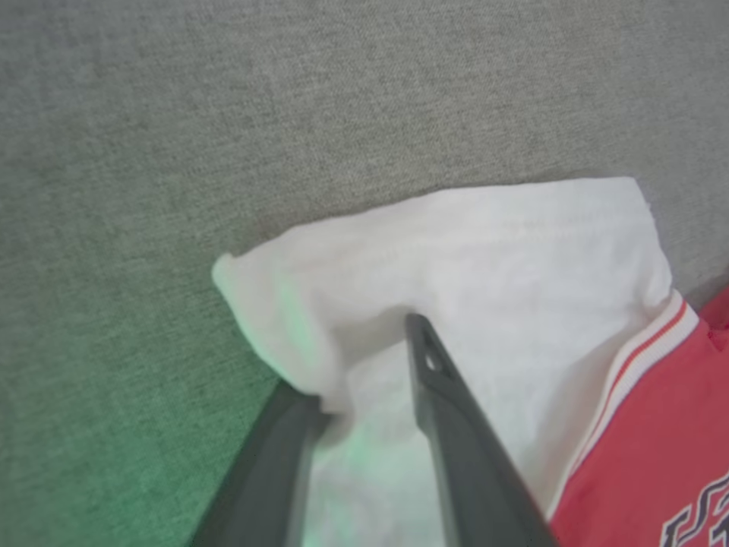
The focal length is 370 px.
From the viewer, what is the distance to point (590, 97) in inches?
5.80

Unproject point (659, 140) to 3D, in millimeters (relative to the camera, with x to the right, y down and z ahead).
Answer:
(135, -61, 159)

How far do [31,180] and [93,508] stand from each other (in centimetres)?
9.1

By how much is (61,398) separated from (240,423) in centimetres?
4.7

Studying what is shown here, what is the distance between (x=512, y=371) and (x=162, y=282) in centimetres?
11.2

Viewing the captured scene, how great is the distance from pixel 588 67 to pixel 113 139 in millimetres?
178

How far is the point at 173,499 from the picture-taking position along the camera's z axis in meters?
0.107

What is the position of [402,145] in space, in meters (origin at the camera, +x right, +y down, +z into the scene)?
(0.013, -0.044, 0.123)

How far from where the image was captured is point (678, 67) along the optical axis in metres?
0.166

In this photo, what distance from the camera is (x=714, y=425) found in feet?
0.539

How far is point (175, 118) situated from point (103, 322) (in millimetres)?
60

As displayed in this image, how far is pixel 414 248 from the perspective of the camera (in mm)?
110

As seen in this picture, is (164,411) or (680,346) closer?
(164,411)

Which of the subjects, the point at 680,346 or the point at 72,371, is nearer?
the point at 72,371

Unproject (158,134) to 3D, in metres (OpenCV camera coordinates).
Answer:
(-0.058, -0.039, 0.103)

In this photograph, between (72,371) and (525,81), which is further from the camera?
(525,81)

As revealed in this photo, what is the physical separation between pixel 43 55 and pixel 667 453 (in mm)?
264

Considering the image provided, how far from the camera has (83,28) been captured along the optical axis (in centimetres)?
9.8

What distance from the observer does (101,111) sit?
100 mm

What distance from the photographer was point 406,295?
108 millimetres

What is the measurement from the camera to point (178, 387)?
0.347 feet
